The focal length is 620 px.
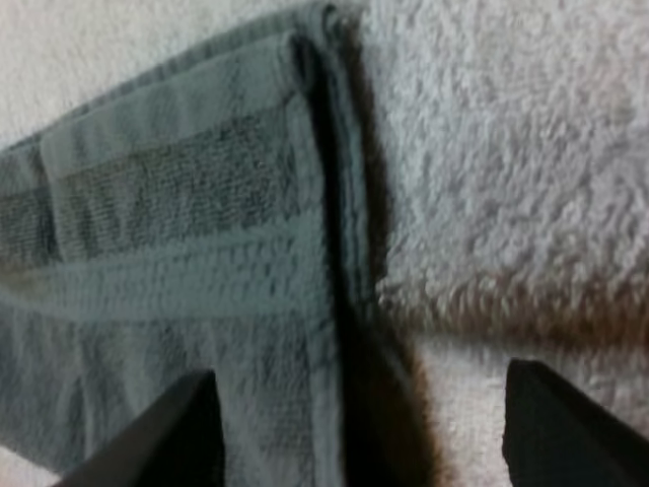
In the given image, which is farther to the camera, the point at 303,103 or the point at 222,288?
the point at 222,288

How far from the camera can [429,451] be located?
0.531ft

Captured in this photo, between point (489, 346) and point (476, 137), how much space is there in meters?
0.048

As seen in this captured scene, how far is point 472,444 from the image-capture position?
0.502 ft

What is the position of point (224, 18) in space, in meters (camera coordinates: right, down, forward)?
(-0.031, -0.067, 0.177)

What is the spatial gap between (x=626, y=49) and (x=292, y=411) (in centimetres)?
12.0

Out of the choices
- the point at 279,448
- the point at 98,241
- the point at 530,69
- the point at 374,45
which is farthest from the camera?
the point at 98,241

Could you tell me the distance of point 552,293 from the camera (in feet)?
0.430

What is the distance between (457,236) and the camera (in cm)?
14.3

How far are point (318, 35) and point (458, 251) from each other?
6.2 cm

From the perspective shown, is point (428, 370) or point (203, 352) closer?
point (428, 370)

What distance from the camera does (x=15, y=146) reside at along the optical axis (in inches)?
10.68

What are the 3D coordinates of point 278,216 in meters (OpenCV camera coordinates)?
(-0.014, -0.010, 0.167)

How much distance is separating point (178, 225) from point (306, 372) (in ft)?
0.215

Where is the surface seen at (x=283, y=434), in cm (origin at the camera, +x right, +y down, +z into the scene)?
(-1.4, 5.2, 17.6)

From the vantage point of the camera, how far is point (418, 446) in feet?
0.536

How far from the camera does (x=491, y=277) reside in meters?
0.139

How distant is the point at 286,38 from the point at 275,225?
0.048 metres

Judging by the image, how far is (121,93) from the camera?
8.30 inches

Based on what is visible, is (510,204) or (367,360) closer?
(510,204)

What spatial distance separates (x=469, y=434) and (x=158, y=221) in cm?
11.8

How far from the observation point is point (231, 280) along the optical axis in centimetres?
18.4

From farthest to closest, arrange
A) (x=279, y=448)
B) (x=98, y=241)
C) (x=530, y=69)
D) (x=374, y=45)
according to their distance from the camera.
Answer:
(x=98, y=241) > (x=279, y=448) > (x=374, y=45) > (x=530, y=69)
